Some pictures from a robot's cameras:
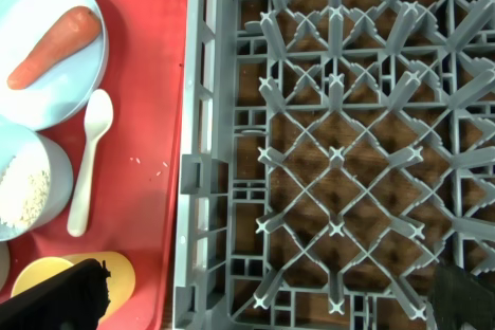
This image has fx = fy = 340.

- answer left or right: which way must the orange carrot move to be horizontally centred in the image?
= right
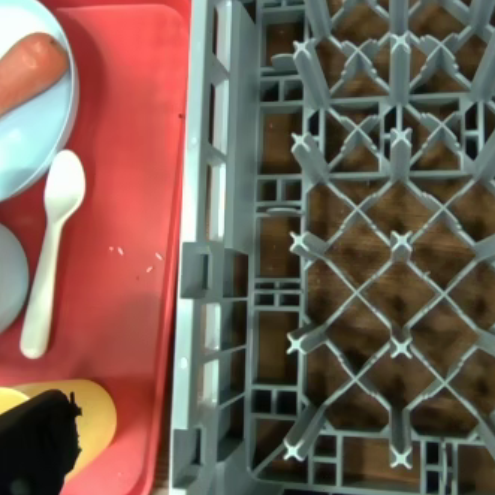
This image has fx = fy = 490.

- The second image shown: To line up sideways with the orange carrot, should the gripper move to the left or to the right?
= left
